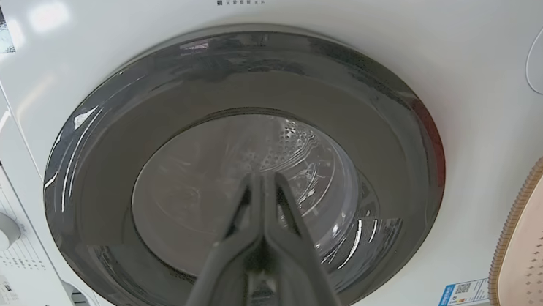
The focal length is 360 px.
What's the straight distance from the surface at (270, 18) over to the basket at pixel (531, 254)?
[A] 86.7 centimetres [B] 40.0 centimetres [C] 188.0 centimetres
[B]
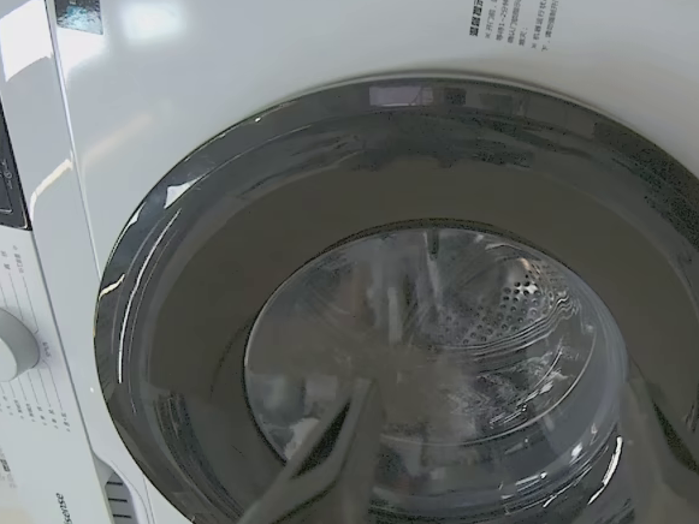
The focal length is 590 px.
What's the straight distance from the surface at (231, 359) over to the surface at (296, 140)?
[A] 25.7 centimetres [B] 16.7 centimetres
[B]
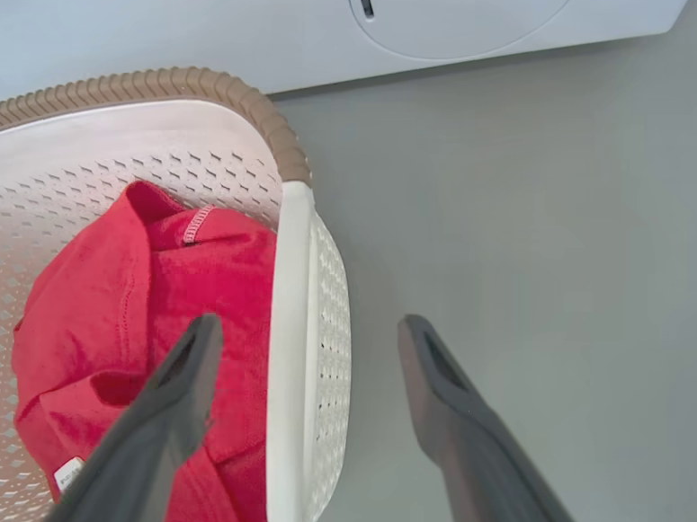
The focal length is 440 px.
What's the straight distance from the surface at (181, 301) over to the surface at (497, 368)?
[A] 17.2 centimetres [B] 29.0 centimetres
[A]
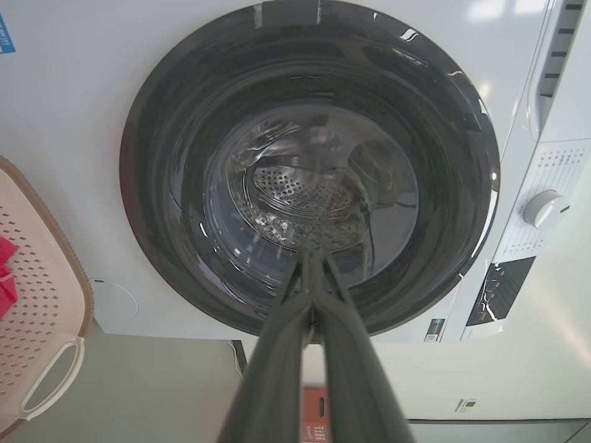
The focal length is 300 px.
What's the straight distance from the surface at (443, 194) over to the basket at pixel (39, 290)?
[A] 101.4 centimetres [B] 14.4 centimetres [C] 52.9 centimetres [D] 27.6 centimetres
[C]
